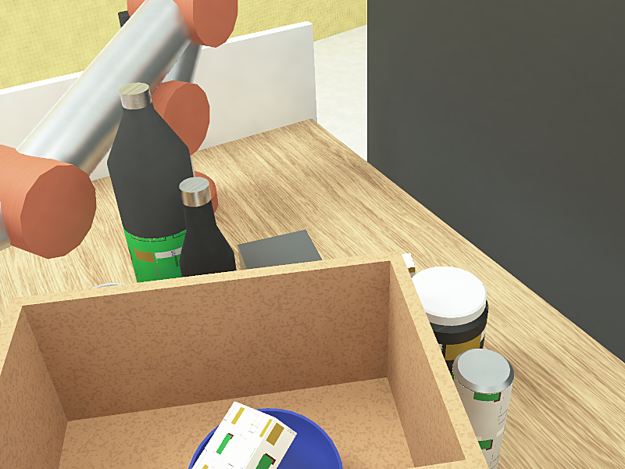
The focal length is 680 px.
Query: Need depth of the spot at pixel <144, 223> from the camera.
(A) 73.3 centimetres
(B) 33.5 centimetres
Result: A
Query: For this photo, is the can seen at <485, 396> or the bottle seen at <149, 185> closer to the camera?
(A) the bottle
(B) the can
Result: B
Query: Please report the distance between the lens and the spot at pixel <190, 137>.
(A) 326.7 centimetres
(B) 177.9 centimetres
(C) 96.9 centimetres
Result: C
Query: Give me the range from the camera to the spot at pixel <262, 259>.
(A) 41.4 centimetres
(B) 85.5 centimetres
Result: B
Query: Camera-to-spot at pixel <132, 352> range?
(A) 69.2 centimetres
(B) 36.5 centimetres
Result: A
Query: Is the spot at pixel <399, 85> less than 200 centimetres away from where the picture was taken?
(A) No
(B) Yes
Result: B
